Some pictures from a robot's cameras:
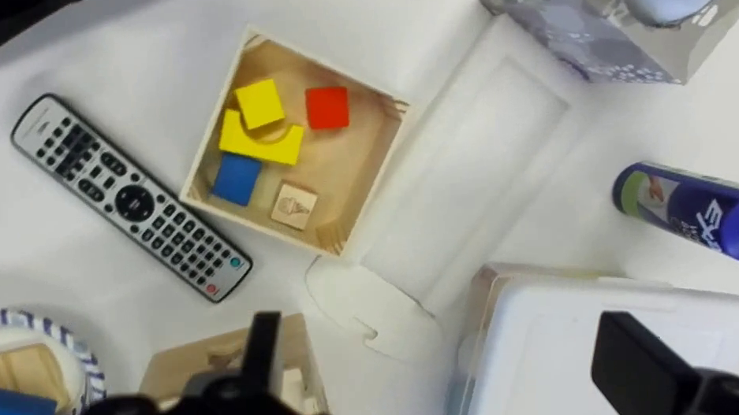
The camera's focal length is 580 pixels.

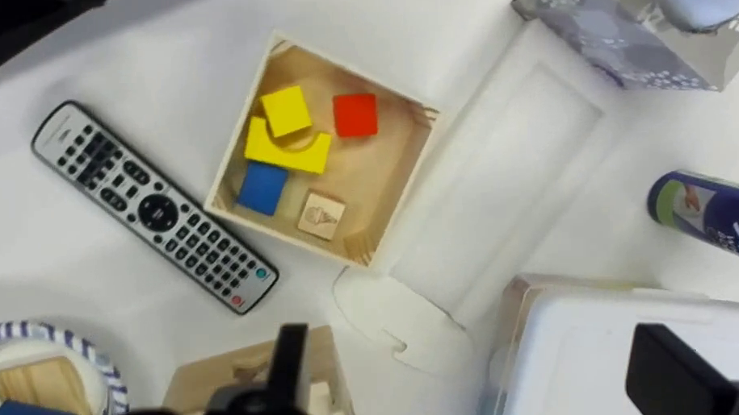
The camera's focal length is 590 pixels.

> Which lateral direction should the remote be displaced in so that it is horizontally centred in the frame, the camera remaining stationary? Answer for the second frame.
Right.
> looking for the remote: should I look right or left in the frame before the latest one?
Left.
